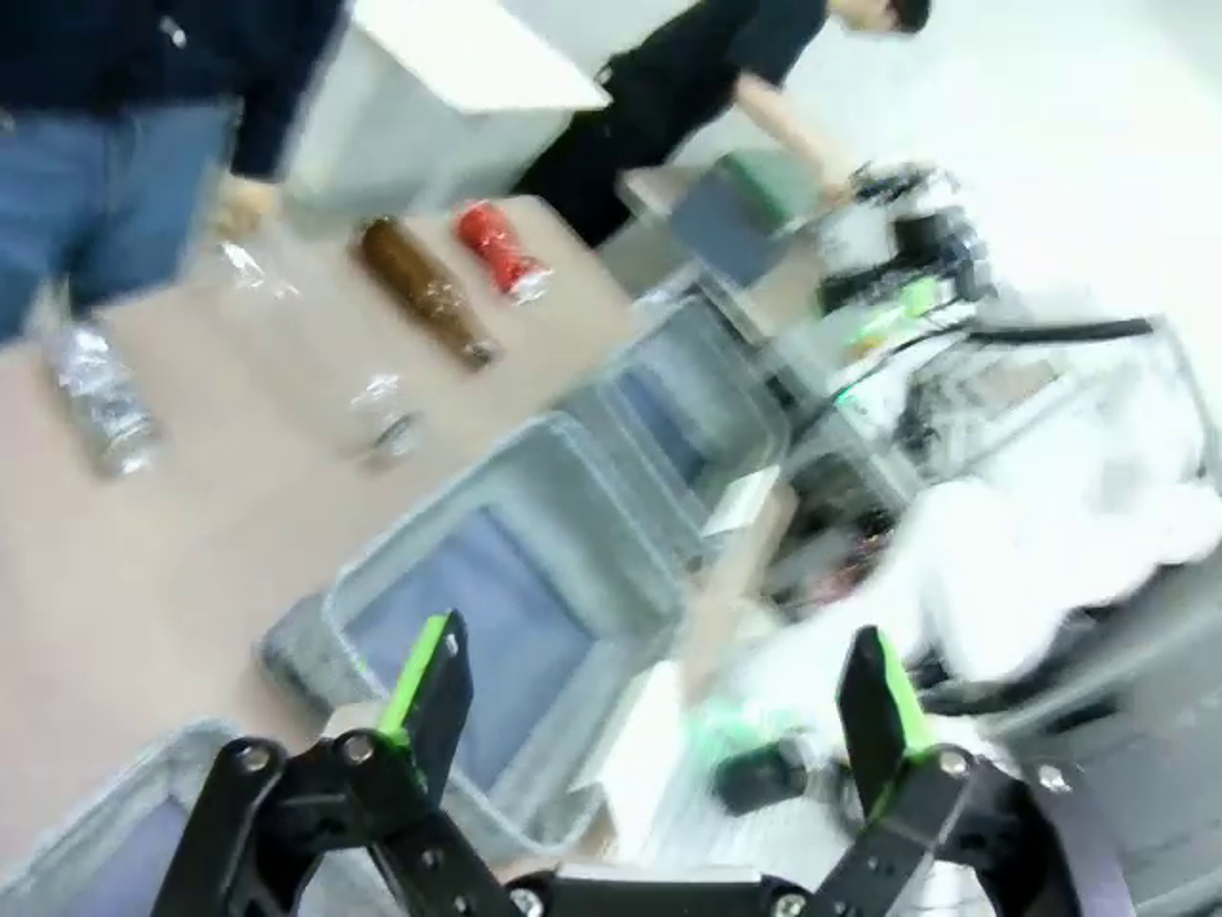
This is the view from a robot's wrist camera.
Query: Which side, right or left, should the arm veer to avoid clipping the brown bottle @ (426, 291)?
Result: right
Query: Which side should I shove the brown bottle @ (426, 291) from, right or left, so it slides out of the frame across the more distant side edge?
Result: left
